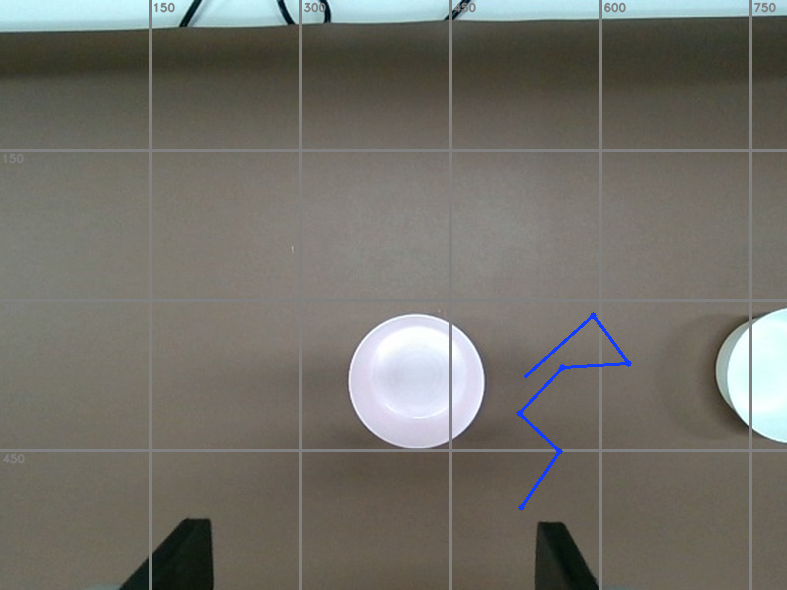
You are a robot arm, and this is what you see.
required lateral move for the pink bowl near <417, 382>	right
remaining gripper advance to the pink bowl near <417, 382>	36 centimetres
